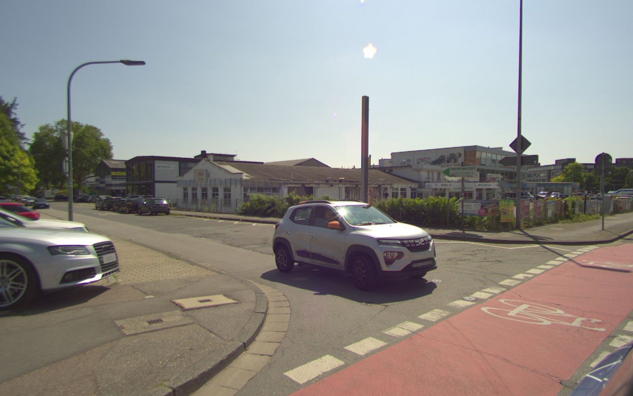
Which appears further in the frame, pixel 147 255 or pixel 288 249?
pixel 147 255

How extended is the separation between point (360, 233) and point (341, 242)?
483mm

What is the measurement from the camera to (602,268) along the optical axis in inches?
285

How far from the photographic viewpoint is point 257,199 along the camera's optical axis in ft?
81.3

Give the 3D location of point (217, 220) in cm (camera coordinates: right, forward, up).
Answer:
(-605, 2143, -132)

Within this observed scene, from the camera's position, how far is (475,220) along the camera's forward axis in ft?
45.2

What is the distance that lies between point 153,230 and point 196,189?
28456mm

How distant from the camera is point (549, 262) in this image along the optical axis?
793cm

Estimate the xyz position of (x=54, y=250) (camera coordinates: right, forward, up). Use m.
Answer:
(-3.27, 4.38, -0.63)

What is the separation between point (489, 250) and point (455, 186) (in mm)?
50877

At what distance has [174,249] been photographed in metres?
10.8

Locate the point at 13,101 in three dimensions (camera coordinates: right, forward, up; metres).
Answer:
(-60.86, 70.43, 18.67)

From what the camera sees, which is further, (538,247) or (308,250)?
(538,247)

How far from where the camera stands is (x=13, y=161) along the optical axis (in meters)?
45.9

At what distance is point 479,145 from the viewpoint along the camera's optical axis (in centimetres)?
6800

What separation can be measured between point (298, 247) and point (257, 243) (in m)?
4.74

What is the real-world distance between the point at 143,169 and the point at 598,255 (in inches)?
2450

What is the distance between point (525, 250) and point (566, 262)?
67.9 inches

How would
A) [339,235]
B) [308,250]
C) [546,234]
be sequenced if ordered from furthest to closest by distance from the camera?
[546,234]
[308,250]
[339,235]

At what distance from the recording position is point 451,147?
7168 cm

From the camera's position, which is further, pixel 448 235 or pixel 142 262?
pixel 448 235

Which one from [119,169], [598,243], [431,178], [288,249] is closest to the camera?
[288,249]

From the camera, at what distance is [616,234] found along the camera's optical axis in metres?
13.1
